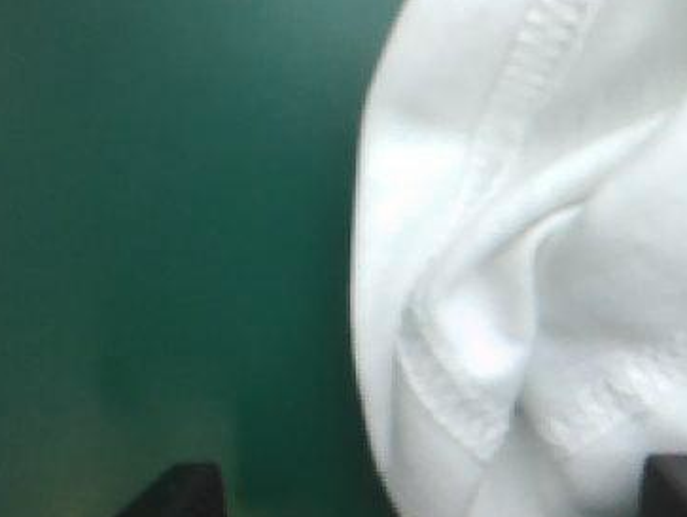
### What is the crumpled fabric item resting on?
a dark green surface

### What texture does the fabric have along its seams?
puckered, stitched ridges

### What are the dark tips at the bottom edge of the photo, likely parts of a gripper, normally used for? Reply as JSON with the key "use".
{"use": "grasping and holding objects"}

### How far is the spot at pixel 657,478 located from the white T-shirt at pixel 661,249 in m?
0.027

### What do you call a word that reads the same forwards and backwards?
A word that reads the same in both directions is called a palindrome.

